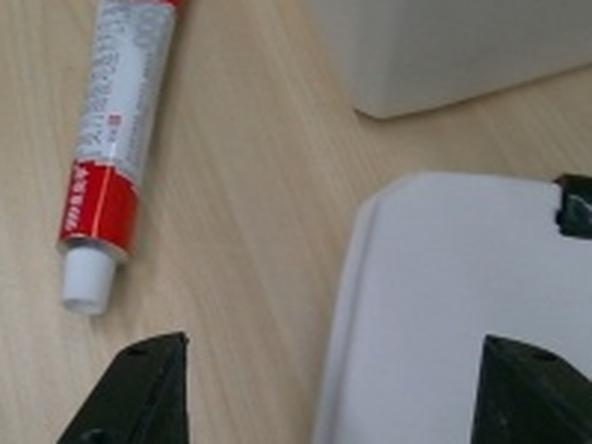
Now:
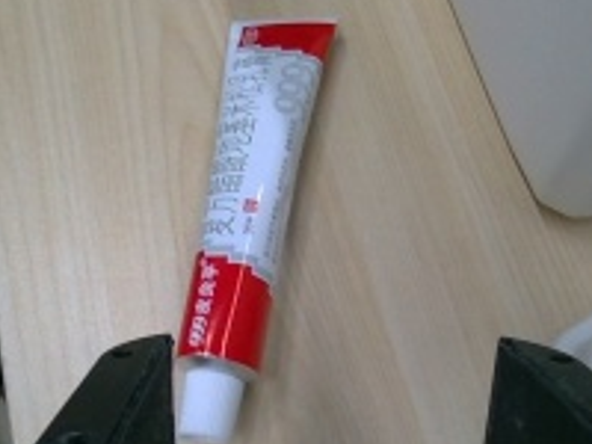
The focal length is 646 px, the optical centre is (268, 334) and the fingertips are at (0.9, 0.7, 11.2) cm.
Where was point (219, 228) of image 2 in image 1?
[89, 139]
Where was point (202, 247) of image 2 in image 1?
[76, 156]
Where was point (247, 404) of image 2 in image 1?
[120, 280]
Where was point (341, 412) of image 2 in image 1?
[200, 285]
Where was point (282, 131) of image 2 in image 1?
[140, 62]
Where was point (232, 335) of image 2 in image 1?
[102, 220]
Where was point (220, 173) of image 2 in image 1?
[90, 97]
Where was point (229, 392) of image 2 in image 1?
[104, 269]
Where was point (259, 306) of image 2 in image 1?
[125, 200]
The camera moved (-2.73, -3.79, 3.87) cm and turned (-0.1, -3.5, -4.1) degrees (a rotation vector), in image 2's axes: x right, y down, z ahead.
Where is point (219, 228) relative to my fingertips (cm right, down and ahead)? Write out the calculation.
Same point in image 1: (89, 139)
Lens distortion: small
With the camera's turn undone = (89, 139) rotated by (0.1, 3.5, 4.1) degrees = (145, 130)
Disparity in y = 130 − 228 = -98 px
Pixels from centre = 130 − 334 = -204 px
Depth = (focal length × move down − pixels from centre × move ahead) / disparity = (646 × (-3.79) − (-204) × 3.87) / (-98) = (-2448.34 − (-789.48)) / (-98) = -1658.86 / (-98) = 16.9 cm
Right of the camera = (x − centre x) × depth / focal length = (219 − 268) × 16.9 / 646 = -1.3 cm
Down from the camera = (y − centre y) × depth / focal length = (228 − 334) × 16.9 / 646 = -2.8 cm
Offset = (right, down, depth) − fingertips = (-1.3, -2.8, 16.9) − (0.9, 0.7, 11.2) = (-2.2, -3.5, 5.7) cm
Would closing now pinch that exact spot? no
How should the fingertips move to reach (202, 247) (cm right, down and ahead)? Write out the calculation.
Same point in image 1: (76, 156)
Lens distortion: small
With the camera's turn undone = (76, 156) rotated by (0.1, 3.5, 4.1) degrees = (131, 146)
Disparity in y = 146 − 247 = -101 px
Pixels from centre = 146 − 334 = -188 px
Depth = (focal length × move down − pixels from centre × move ahead) / disparity = (646 × (-3.79) − (-188) × 3.87) / (-101) = (-2448.34 − (-727.56)) / (-101) = -1720.78 / (-101) = 17.0 cm
Right of the camera = (x − centre x) × depth / focal length = (202 − 268) × 17.0 / 646 = -1.7 cm
Down from the camera = (y − centre y) × depth / focal length = (247 − 334) × 17.0 / 646 = -2.3 cm
Offset = (right, down, depth) − fingertips = (-1.7, -2.3, 17.0) − (0.9, 0.7, 11.2) = (-2.6, -3.0, 5.8) cm
Would closing now pinch that exact spot? no
